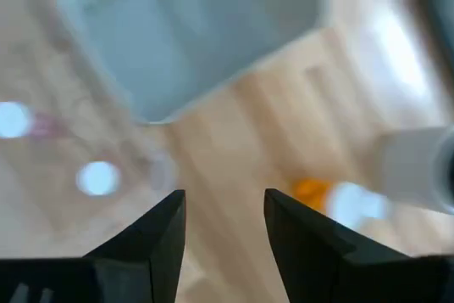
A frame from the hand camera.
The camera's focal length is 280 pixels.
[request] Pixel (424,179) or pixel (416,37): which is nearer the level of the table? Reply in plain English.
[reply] It's pixel (416,37).
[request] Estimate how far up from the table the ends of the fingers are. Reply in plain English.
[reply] The drop is 18.2 cm.
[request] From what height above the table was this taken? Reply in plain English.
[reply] The camera is at 28.6 cm.
